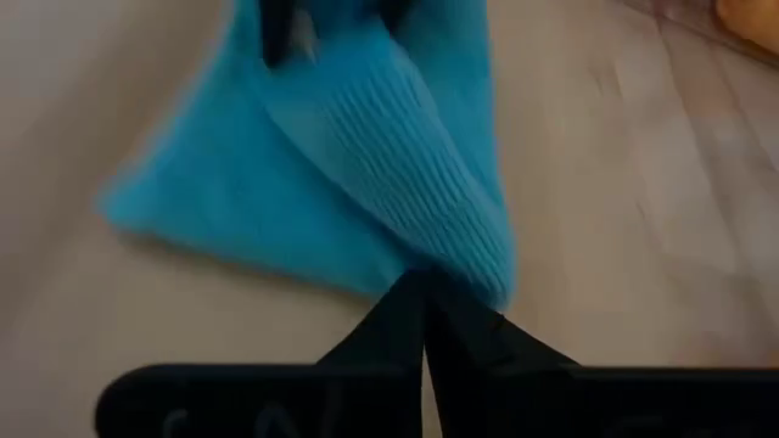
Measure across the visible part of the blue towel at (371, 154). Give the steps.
Physical size ≈ 10.9 cm
Opposite edges: (151, 154), (494, 154)
Size in pixels = 494 - 151 = 343 px
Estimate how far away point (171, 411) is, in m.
0.04
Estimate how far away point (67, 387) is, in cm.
9.0
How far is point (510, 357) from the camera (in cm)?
6.0
